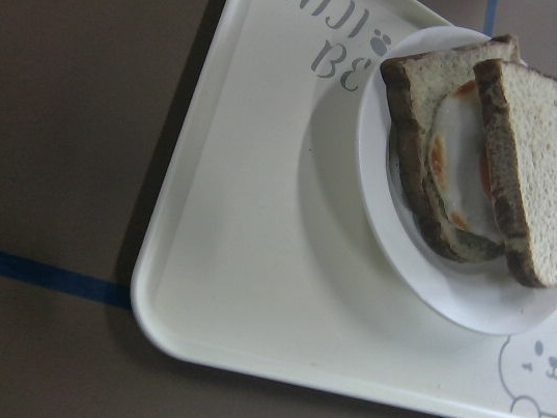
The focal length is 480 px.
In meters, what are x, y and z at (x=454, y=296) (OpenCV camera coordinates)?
(0.107, 0.053, 0.290)

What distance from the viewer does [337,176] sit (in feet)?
0.959

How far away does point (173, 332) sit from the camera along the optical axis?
0.226m

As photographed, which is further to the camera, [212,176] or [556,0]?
[556,0]

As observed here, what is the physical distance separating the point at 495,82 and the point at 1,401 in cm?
28.5

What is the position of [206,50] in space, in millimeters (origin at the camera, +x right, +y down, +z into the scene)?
(-40, -88, 267)

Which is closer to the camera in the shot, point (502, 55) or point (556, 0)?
point (502, 55)

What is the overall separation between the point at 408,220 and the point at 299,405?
122 millimetres

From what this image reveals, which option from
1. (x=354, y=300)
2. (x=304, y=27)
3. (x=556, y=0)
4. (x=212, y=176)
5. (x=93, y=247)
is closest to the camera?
(x=93, y=247)

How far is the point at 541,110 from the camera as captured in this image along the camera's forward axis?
0.291 metres

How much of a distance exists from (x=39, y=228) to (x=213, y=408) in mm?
116

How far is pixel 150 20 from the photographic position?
254 millimetres

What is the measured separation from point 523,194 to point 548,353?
0.486 ft

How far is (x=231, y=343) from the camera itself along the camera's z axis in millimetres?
241

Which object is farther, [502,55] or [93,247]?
[502,55]

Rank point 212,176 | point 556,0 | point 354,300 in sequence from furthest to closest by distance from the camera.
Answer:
point 556,0, point 354,300, point 212,176

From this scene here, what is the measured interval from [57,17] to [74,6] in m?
0.010

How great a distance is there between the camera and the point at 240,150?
0.265 metres

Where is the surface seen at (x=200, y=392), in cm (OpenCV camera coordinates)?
(-3.7, 8.8, 23.4)

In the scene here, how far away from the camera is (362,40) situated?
12.66 inches

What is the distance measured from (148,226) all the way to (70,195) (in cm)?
3.8

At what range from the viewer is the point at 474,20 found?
0.382 metres

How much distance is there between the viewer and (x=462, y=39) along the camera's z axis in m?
0.315
